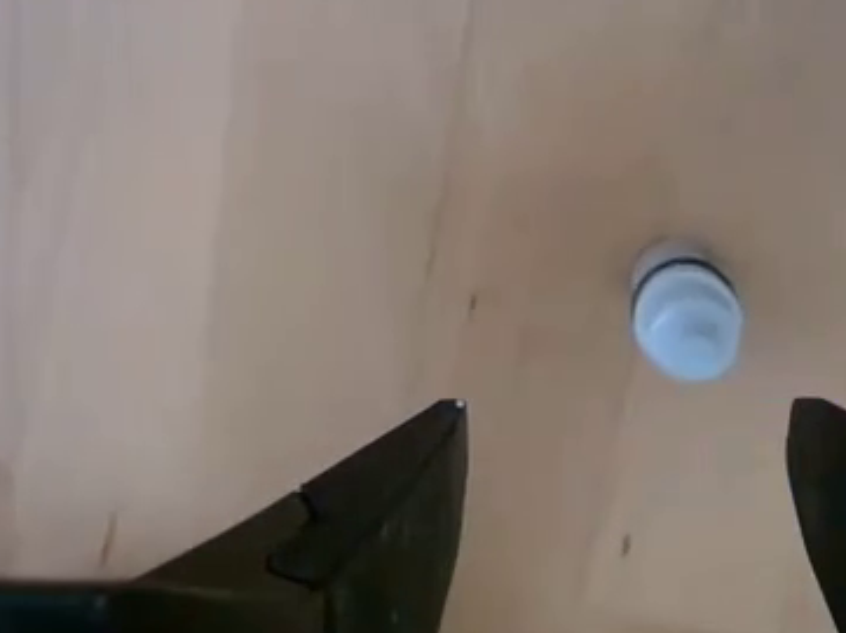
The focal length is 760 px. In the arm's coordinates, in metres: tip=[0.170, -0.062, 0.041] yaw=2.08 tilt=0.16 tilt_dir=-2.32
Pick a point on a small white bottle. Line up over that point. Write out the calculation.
Small white bottle: at (685, 312)
Spot straight below the gripper: (597, 340)
Gap right in the picture ≈ 0.014 m
Gap up in the picture ≈ 0.014 m
Picture right, in the arm's axes = (cos(yaw), sin(yaw)) = (cos(2.08), sin(2.08)) = (-0.487, 0.873)
Picture up, in the arm's axes = (-sin(yaw), cos(yaw)) = (-0.873, -0.487)
Move = gap right · picture right + gap up · picture up = 0.014 · (-0.487, 0.873) + 0.014 · (-0.873, -0.487) = (-0.019, 0.005) m
Target = tip + move = (0.170, -0.062) + (-0.019, 0.005) = (0.151, -0.057) m
Length of the move = √((-0.019)² + 0.005²) = 0.01965 m
Lined up already (within 0.02 m)? 0.01965 < 0.02, so yes
